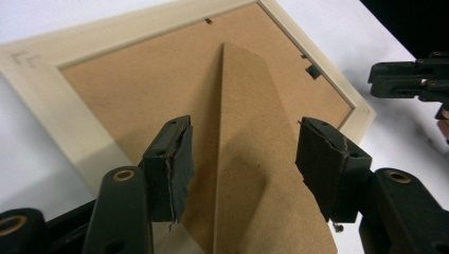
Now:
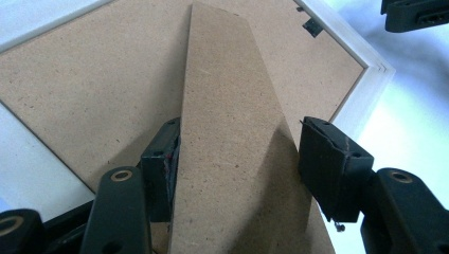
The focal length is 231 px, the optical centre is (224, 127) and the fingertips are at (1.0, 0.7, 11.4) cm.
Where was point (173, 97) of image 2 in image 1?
[206, 112]
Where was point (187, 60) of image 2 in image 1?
[222, 89]
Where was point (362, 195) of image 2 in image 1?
[360, 195]
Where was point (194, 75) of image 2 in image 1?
[227, 100]
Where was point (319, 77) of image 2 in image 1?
[317, 111]
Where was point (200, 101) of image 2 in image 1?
[232, 119]
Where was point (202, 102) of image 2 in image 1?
[234, 120]
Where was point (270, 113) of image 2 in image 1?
[283, 131]
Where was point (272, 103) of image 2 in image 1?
[284, 124]
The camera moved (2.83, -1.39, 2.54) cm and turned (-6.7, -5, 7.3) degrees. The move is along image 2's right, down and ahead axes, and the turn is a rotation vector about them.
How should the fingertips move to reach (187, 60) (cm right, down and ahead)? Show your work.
Same point in image 1: (222, 89)
Lens distortion: small
Corrected for the turn = (222, 89) rotated by (6.7, 5, -7.3) degrees = (236, 60)
Disparity in x = 236 - 187 = 49 px
Pixels from centre = 236 - 224 = 12 px
Depth = (focal length * move right - pixels from centre * move ahead) / disparity = (231 * 2.83 - 12 * 2.54) / 49 = (653.73 - 30.48) / 49 = 623.25 / 49 = 12.7 cm
Right of the camera = (x - centre x) * depth / focal length = (187 - 224) * 12.7 / 231 = -2.0 cm
Down from the camera = (y - centre y) * depth / focal length = (60 - 127) * 12.7 / 231 = -3.7 cm
From the fingertips = (right, down, depth) - fingertips = (-2.0, -3.7, 12.7) - (1.0, 0.7, 11.4) = (-3.0, -4.4, 1.3) cm
Between the fingers? no
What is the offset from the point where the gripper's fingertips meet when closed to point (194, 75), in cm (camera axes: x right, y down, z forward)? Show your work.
Same point in image 1: (227, 100)
Lens distortion: small
Corrected for the turn = (227, 100) rotated by (6.7, 5, -7.3) degrees = (242, 71)
Disparity in x = 242 - 194 = 48 px
Pixels from centre = 242 - 224 = 18 px
Depth = (focal length * move right - pixels from centre * move ahead) / disparity = (231 * 2.83 - 18 * 2.54) / 48 = (653.73 - 45.72) / 48 = 608.01 / 48 = 12.7 cm
Right of the camera = (x - centre x) * depth / focal length = (194 - 224) * 12.7 / 231 = -1.6 cm
Down from the camera = (y - centre y) * depth / focal length = (75 - 127) * 12.7 / 231 = -2.9 cm
From the fingertips = (right, down, depth) - fingertips = (-1.6, -2.9, 12.7) - (1.0, 0.7, 11.4) = (-2.6, -3.6, 1.3) cm
Between the fingers? no
